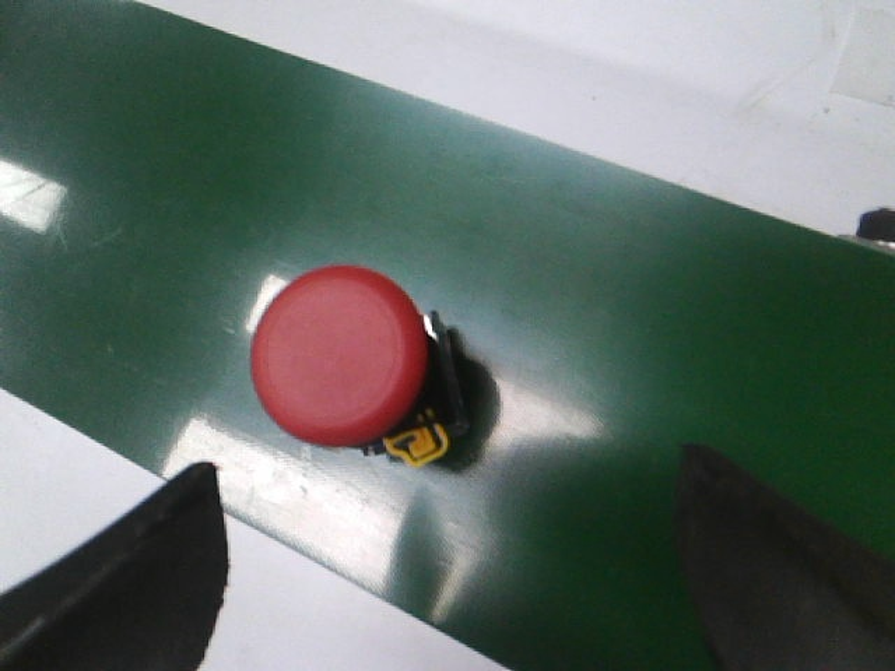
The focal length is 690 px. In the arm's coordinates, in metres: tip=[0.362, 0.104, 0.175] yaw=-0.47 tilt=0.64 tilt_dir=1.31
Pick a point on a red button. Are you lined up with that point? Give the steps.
Red button: pixel (340, 352)
Spot straight below the gripper: (506, 508)
Offset right in the image ≈ -0.026 m
Offset up in the image ≈ 0.031 m
Image right, in the arm's axes = (cos(yaw), sin(yaw)) = (cos(-0.47), sin(-0.47)) = (0.892, -0.453)
Image up, in the arm's axes = (-sin(yaw), cos(yaw)) = (0.453, 0.892)
Move = offset right · image right + offset up · image up = -0.026 · (0.892, -0.453) + 0.031 · (0.453, 0.892) = (-0.009, 0.039) m
New position = tip + move = (0.362, 0.104) + (-0.009, 0.039) = (0.353, 0.143) m
Distance to move = √((-0.009)² + 0.039²) = 0.040 m
Lined up (within 0.02 m)? 0.040 ≥ 0.02, so no
